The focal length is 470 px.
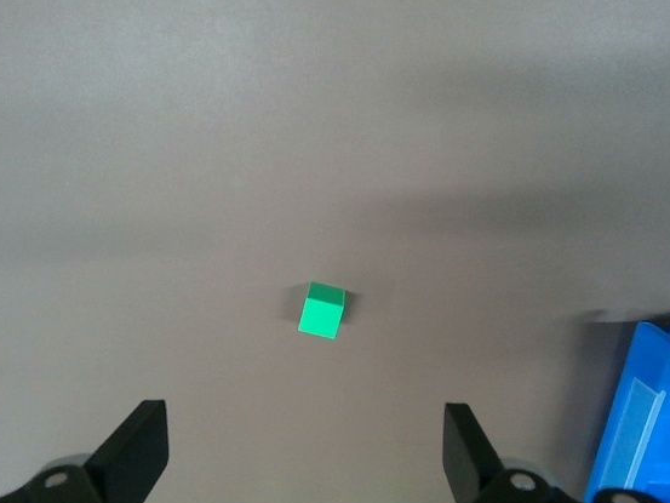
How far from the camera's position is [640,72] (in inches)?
14.25

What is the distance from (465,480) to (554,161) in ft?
1.097

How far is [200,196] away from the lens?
1.383 ft

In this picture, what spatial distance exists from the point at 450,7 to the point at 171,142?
25.1 cm

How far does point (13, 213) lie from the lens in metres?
0.439

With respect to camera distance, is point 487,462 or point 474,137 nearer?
point 487,462

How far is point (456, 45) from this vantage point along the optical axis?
0.363 meters

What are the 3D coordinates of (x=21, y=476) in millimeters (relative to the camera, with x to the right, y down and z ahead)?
(-381, 274, 564)

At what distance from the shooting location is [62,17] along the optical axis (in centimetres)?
37.4

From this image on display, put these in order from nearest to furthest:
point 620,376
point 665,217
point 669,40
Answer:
1. point 669,40
2. point 665,217
3. point 620,376

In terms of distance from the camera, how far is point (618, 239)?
1.347 ft

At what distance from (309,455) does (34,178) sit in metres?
0.396

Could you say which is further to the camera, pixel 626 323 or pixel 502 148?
pixel 626 323

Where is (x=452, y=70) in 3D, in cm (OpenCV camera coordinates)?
(9.3, -14.3, 37.0)

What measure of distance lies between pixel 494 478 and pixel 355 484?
47.5 cm

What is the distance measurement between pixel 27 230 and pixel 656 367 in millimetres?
576

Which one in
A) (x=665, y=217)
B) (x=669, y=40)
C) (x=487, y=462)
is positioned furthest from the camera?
(x=665, y=217)

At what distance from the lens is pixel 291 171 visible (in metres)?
0.408

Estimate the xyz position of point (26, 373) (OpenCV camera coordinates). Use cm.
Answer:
(-33.7, 13.3, 50.7)

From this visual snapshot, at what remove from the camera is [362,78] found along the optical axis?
14.83 inches

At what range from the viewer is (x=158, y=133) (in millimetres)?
403

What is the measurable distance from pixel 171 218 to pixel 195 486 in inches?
13.09

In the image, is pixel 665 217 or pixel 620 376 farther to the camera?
pixel 620 376
